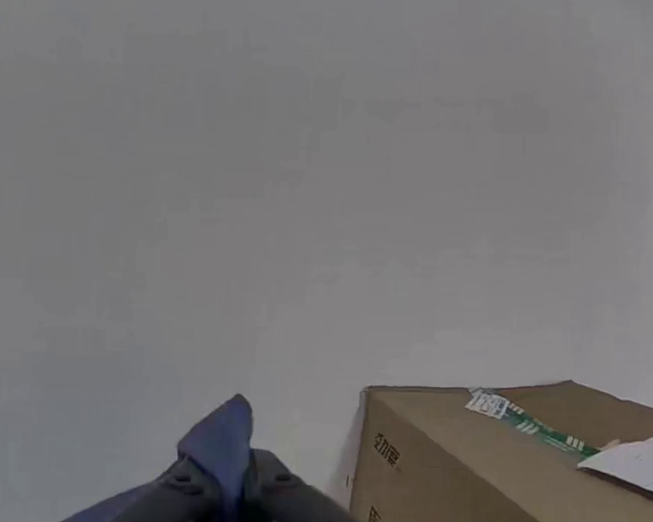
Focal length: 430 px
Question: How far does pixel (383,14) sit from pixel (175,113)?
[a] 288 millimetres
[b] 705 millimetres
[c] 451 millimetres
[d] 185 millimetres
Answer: [c] 451 millimetres

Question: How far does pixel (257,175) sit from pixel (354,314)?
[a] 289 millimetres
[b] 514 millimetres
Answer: [a] 289 millimetres

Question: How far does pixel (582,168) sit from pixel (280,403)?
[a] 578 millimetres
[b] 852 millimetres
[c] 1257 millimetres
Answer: [b] 852 millimetres

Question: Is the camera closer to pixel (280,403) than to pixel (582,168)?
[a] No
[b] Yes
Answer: [b] Yes

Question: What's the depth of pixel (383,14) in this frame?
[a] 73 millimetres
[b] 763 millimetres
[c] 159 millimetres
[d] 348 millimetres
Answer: [b] 763 millimetres

